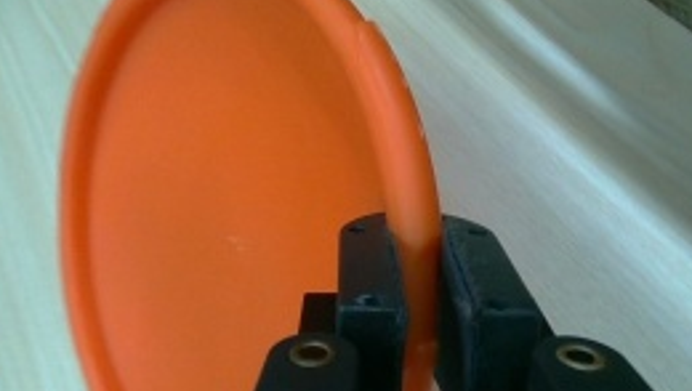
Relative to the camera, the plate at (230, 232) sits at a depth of 161 mm.
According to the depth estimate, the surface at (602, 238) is 153 mm from the camera.
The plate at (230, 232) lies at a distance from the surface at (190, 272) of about 20 mm.
